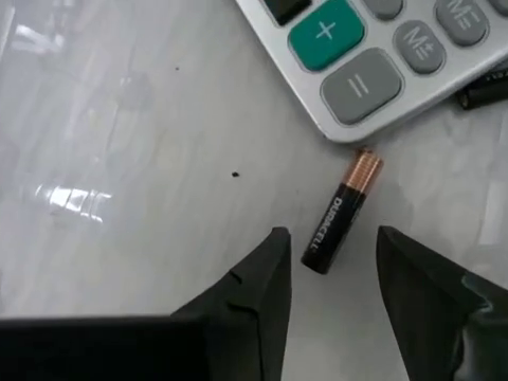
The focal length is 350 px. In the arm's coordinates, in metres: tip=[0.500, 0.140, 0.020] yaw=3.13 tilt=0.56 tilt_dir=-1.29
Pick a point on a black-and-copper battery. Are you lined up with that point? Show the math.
Black-and-copper battery: pixel (338, 213)
Spot straight below the gripper: (340, 249)
Offset right in the image ≈ 0.000 m
Offset up in the image ≈ 0.012 m
Image right, in the arm's axes = (cos(yaw), sin(yaw)) = (cos(3.13), sin(3.13)) = (-1.000, 0.012)
Image up, in the arm's axes = (-sin(yaw), cos(yaw)) = (-0.012, -1.000)
Move = offset right × image right + offset up × image up = 0.000 × (-1.000, 0.012) + 0.012 × (-0.012, -1.000) = (0.000, -0.012) m
New position = tip + move = (0.500, 0.140) + (0.000, -0.012) = (0.500, 0.128) m
Length of the move = √(0.000² + (-0.012)²) = 0.012 m
Lined up (within 0.02 m)? 0.012 < 0.02, so yes
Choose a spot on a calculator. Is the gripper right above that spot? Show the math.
Calculator: pixel (391, 53)
Spot straight below the gripper: (340, 249)
Offset right in the image ≈ 0.018 m
Offset up in the image ≈ 0.061 m
Image right, in the arm's axes = (cos(yaw), sin(yaw)) = (cos(3.13), sin(3.13)) = (-1.000, 0.012)
Image up, in the arm's axes = (-sin(yaw), cos(yaw)) = (-0.012, -1.000)
Move = offset right × image right + offset up × image up = 0.018 × (-1.000, 0.012) + 0.061 × (-0.012, -1.000) = (-0.019, -0.061) m
New position = tip + move = (0.500, 0.140) + (-0.019, -0.061) = (0.481, 0.079) m
Length of the move = √((-0.019)² + (-0.061)²) = 0.064 m
Lined up (within 0.02 m)? 0.064 ≥ 0.02, so no
